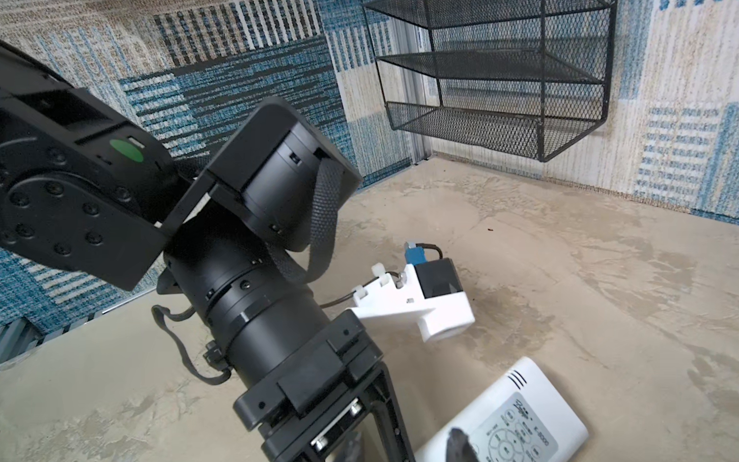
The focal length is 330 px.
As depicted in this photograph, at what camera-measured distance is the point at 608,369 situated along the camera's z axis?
21.9 centimetres

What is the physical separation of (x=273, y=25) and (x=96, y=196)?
1.697ft

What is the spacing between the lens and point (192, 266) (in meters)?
0.195

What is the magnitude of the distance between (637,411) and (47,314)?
0.732 metres

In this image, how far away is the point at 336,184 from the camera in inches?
7.04

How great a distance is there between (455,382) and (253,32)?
57.0 cm

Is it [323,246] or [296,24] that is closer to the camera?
[323,246]

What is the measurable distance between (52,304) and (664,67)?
862 millimetres

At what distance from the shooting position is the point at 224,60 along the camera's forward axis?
557 mm

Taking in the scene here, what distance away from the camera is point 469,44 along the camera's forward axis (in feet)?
1.815

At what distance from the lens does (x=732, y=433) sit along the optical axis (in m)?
0.167

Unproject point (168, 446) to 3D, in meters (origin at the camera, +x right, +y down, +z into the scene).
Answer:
(-0.157, 0.160, 0.272)

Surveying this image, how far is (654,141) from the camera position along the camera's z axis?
0.372 metres

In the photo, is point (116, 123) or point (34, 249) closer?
point (34, 249)

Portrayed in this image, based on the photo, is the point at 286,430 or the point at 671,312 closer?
the point at 286,430

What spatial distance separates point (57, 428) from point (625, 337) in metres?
0.495

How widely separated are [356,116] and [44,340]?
1.910ft

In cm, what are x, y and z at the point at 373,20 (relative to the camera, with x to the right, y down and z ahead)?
(1.1, -36.7, 64.6)

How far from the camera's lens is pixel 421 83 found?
68.4 centimetres

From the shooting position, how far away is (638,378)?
0.208m

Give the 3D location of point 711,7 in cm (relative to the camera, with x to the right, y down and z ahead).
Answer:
(33.3, -20.4, 30.0)

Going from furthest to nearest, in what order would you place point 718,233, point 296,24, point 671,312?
point 296,24, point 718,233, point 671,312

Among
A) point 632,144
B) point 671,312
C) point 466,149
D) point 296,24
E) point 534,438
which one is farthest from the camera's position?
point 466,149
